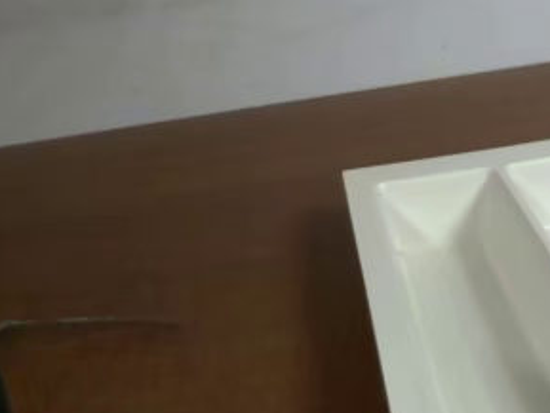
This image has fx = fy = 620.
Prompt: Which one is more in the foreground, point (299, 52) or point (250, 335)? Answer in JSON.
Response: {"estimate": "point (250, 335)"}

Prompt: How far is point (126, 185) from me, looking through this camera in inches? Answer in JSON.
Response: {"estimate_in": 21.4}

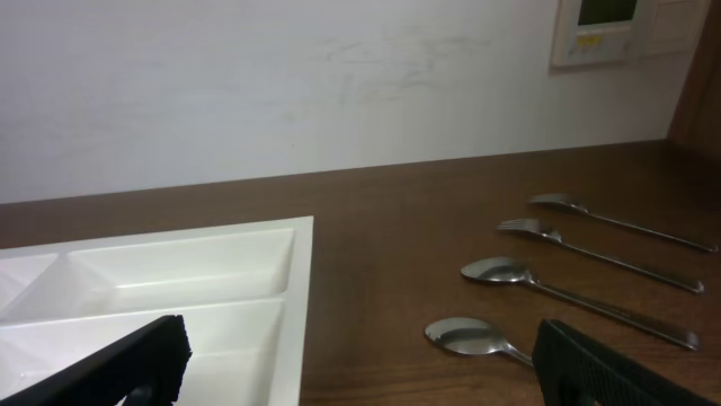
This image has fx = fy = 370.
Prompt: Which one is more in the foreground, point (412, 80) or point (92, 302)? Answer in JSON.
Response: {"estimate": "point (92, 302)"}

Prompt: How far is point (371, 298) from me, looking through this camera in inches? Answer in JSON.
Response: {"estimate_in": 14.1}

